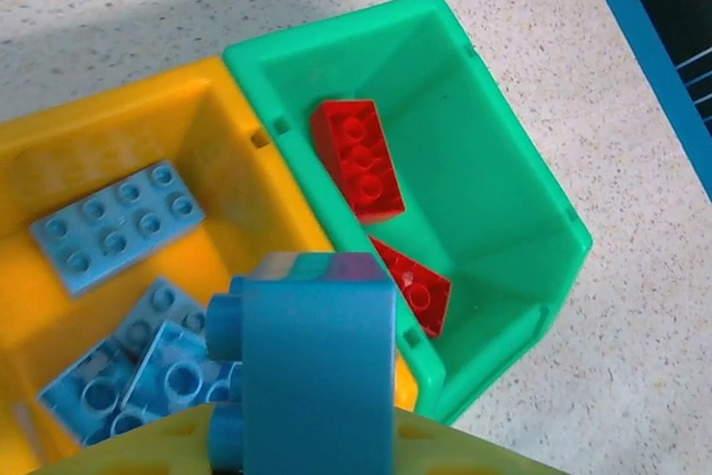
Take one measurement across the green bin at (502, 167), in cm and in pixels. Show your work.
Physical size: about 18.7 cm
Edge pixels: (335, 17), (522, 356)
Apparent size = sqrt((522 - 335)^2 + (356 - 17)^2) = 387 px
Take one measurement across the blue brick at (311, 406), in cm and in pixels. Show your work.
Physical size: about 1.9 cm
Edge pixels: (240, 406), (392, 406)
Apparent size = 392 - 240 = 152 px
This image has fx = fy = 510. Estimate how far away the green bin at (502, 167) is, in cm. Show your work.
Distance from the camera = focal length * physical size / apparent size = 510 * 18.7 / 387 = 24.6 cm
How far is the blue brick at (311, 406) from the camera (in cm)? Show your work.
Distance from the camera = focal length * physical size / apparent size = 510 * 1.9 / 152 = 6.4 cm
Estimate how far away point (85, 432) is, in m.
0.179
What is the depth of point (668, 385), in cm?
34.4
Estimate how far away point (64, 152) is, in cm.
16.7
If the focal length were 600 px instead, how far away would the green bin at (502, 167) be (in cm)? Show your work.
Distance from the camera = focal length * physical size / apparent size = 600 * 18.7 / 387 = 29.0 cm
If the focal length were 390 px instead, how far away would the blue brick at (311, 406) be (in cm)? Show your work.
Distance from the camera = focal length * physical size / apparent size = 390 * 1.9 / 152 = 4.9 cm
